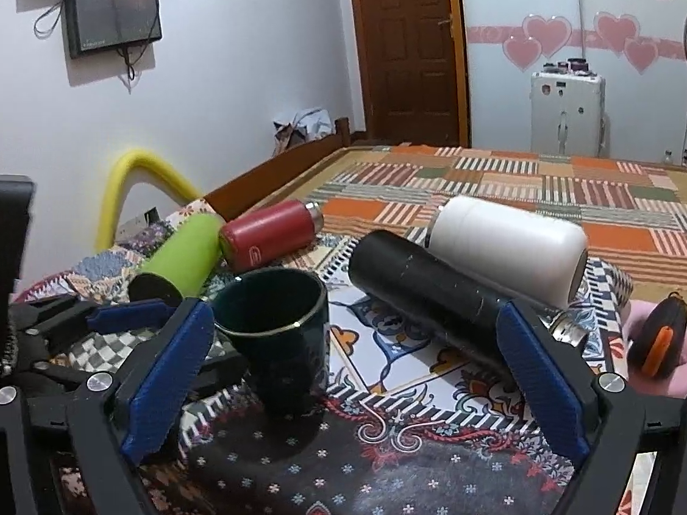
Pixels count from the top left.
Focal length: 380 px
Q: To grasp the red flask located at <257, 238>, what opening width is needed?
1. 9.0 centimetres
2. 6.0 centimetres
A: 2
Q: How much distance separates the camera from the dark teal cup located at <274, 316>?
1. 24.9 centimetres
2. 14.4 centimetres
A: 1
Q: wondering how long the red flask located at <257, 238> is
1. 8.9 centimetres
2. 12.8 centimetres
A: 2
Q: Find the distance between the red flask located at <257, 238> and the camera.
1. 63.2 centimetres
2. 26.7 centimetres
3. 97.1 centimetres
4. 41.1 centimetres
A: 4
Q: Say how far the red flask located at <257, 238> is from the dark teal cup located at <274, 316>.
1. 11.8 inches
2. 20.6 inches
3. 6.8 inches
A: 3
